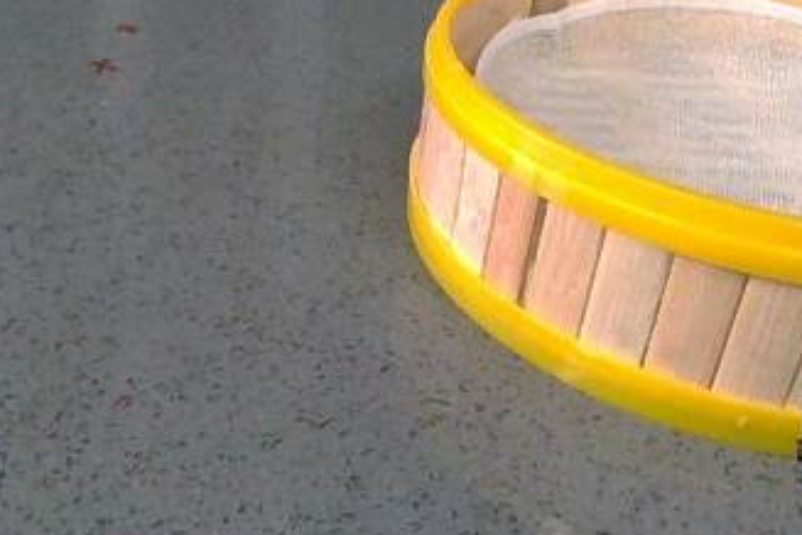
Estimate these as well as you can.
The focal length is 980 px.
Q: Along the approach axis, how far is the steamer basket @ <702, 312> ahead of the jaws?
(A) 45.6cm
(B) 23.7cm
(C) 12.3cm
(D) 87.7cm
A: C
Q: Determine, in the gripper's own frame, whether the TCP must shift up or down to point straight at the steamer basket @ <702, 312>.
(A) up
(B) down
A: B
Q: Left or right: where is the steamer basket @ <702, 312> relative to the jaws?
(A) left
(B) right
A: B
